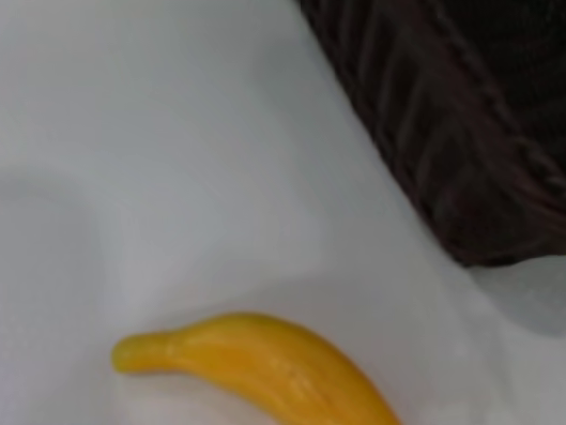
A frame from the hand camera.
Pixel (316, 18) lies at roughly 35.0 centimetres from the camera.
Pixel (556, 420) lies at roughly 29.7 centimetres from the camera.
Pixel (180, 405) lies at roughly 29.1 centimetres from the camera.
